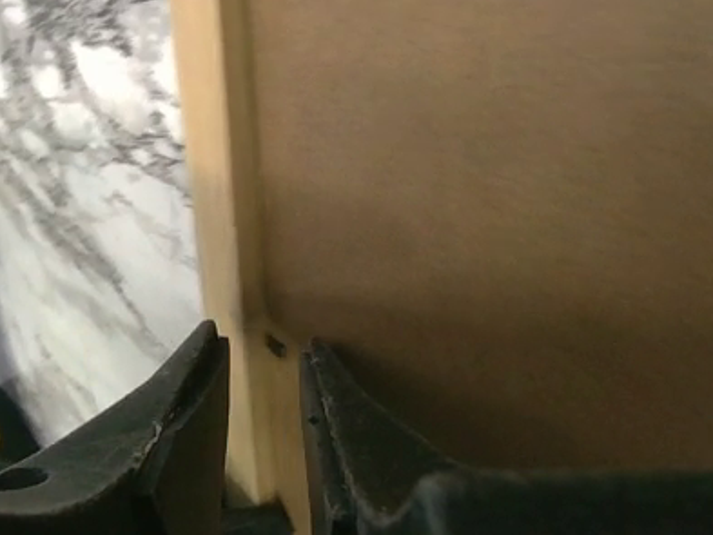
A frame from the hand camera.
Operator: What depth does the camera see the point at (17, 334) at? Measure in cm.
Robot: I'd estimate 37.2 cm.
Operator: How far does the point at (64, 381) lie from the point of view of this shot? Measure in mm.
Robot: Estimated at 339 mm.
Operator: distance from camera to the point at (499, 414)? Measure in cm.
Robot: That's 12.2 cm.
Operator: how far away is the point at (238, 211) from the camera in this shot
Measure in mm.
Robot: It's 144 mm away.
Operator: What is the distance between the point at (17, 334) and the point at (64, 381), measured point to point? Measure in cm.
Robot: Approximately 5.6 cm.
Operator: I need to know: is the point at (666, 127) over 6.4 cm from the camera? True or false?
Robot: True.
